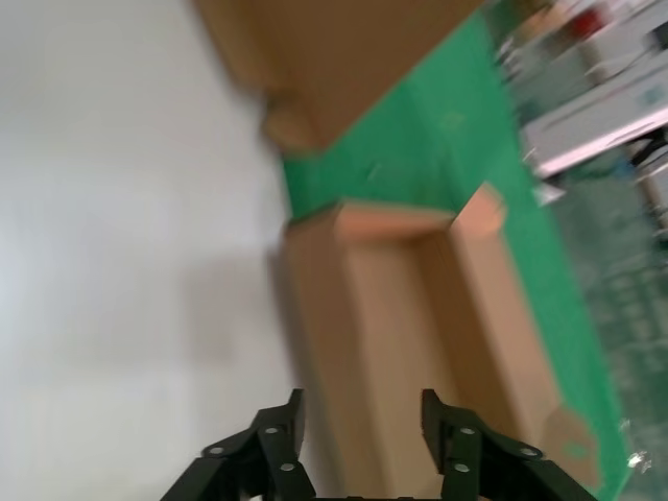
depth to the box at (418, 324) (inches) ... 15.2
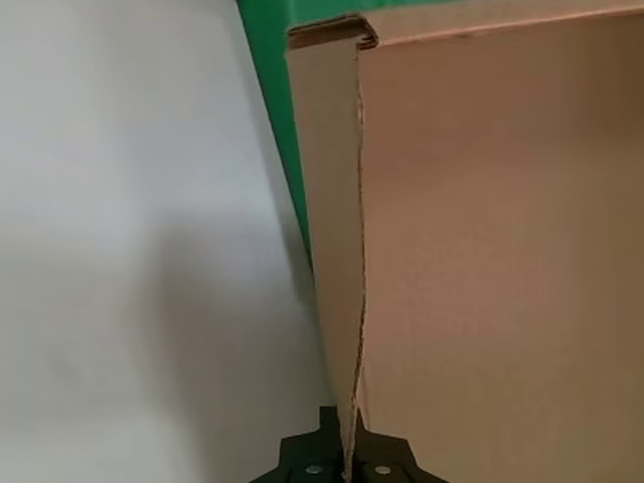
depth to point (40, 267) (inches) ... 8.7
